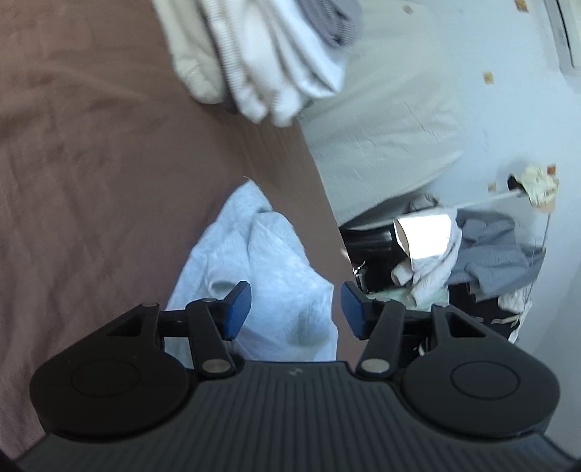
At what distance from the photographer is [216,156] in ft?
0.933

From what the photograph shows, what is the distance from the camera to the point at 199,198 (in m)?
0.243

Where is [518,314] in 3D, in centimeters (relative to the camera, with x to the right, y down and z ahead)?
(143.7, 56.5, 121.5)

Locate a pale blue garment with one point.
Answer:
(254, 268)

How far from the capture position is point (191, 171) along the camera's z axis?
9.40 inches

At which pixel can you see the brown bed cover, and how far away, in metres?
[90,163], 0.133 metres

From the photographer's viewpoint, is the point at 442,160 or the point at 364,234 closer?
the point at 442,160

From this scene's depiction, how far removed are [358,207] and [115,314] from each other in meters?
0.972

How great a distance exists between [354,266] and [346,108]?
0.826m

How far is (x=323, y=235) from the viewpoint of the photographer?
0.654m

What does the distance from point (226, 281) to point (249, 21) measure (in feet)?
0.725

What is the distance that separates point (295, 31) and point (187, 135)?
0.141 meters

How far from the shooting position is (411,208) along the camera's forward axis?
1271 mm

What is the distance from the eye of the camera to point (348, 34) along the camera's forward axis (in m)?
0.202

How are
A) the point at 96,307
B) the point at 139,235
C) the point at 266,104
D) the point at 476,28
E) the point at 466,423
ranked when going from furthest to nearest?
the point at 476,28 > the point at 266,104 > the point at 139,235 > the point at 96,307 > the point at 466,423

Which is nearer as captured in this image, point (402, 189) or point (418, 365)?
point (418, 365)

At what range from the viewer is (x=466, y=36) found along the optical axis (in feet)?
2.783

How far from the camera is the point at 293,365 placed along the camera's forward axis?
6.2cm

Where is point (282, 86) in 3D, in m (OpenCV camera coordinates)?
(-0.011, -0.126, 0.221)
